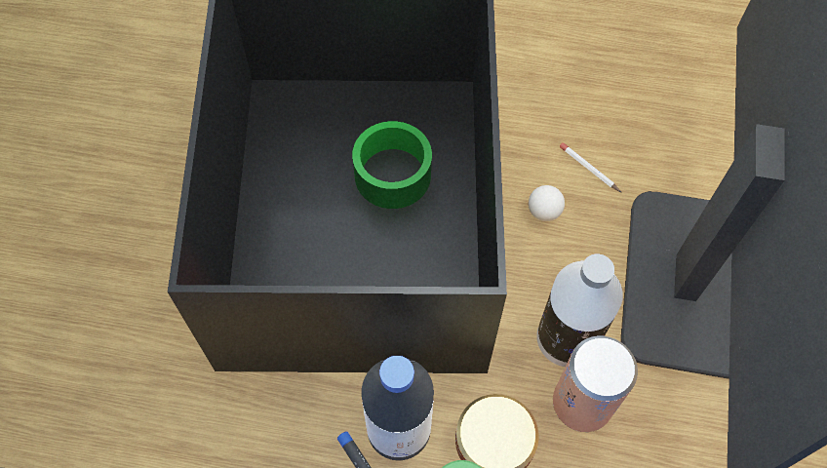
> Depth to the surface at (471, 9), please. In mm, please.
Approximately 1043 millimeters.
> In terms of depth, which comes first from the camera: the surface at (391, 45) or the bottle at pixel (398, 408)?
The bottle at pixel (398, 408).
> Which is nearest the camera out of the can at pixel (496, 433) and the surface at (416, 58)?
The can at pixel (496, 433).
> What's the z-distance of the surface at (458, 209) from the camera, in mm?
Approximately 1081 millimeters.
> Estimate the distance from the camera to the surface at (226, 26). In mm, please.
Approximately 1005 millimeters.
